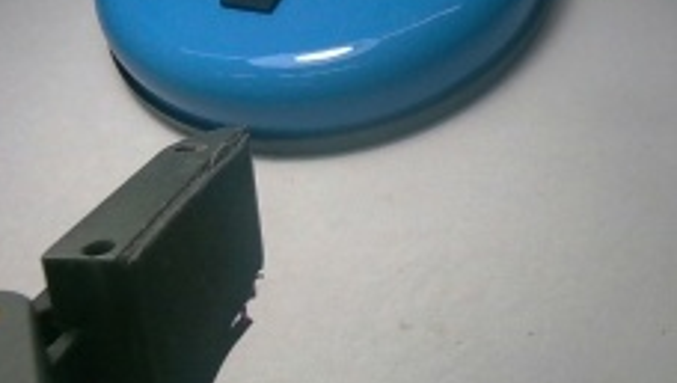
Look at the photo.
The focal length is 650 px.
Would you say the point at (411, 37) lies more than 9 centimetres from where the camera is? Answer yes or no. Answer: Yes.
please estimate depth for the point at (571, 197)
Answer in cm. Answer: 15.0
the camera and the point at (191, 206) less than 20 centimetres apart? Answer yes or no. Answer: Yes.
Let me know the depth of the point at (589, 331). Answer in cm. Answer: 13.3
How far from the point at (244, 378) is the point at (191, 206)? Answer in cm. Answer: 7.8
